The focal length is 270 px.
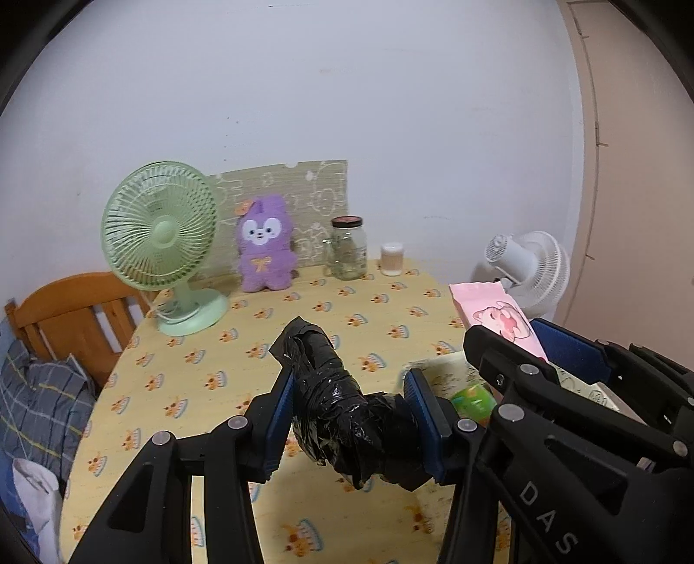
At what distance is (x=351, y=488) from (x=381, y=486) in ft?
0.10

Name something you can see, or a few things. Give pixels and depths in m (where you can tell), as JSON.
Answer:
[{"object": "yellow tablecloth", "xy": [322, 293], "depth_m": 0.583}, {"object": "green desk fan", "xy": [163, 243], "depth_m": 0.332}, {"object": "glass jar", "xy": [347, 250]}, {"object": "purple plush toy", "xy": [266, 245], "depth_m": 0.559}, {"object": "wooden chair", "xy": [74, 317]}, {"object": "small cup", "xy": [391, 259], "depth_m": 0.633}]

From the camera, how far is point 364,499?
0.21 meters

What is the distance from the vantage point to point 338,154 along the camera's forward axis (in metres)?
0.59

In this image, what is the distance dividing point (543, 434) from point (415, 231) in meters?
0.75

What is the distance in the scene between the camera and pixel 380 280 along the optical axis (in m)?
0.63

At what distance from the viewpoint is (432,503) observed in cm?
18.9

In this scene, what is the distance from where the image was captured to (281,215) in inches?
22.81

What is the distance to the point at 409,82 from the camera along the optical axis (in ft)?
1.71

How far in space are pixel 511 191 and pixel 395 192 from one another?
45.2cm

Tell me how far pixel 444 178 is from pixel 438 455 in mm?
778

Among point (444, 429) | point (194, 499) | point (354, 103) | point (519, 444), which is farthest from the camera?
point (354, 103)

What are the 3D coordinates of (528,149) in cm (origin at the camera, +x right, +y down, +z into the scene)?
(63.7, -55.0, 67.5)

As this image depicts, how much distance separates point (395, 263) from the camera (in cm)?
63.8

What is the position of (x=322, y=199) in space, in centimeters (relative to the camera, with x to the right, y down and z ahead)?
(-6.9, -26.2, 64.0)

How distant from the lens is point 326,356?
10.1 centimetres

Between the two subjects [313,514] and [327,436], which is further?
[313,514]

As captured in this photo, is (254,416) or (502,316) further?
(502,316)
